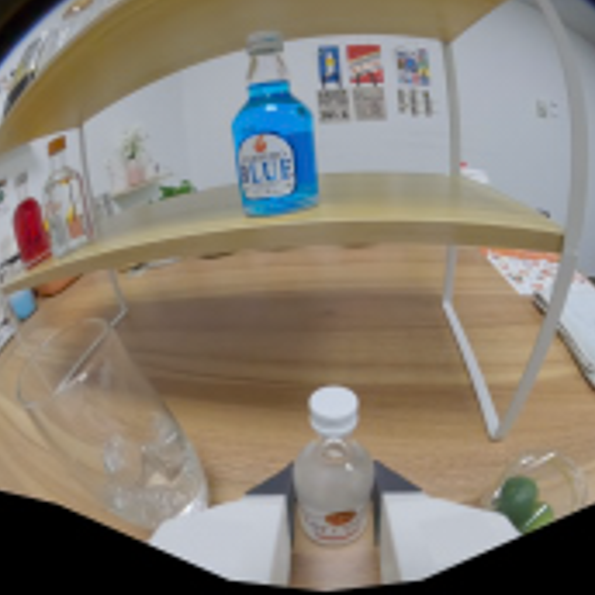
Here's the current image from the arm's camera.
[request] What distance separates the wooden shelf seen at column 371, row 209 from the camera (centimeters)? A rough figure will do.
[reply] ~13 cm
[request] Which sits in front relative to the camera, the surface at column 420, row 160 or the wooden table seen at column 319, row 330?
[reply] The wooden table seen at column 319, row 330
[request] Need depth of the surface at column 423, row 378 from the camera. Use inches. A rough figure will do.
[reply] ~10 in
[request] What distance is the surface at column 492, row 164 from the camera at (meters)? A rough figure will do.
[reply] ~1.54 m
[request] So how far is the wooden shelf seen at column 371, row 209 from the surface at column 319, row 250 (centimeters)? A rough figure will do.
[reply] ~42 cm
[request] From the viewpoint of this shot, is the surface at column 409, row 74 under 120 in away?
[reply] Yes
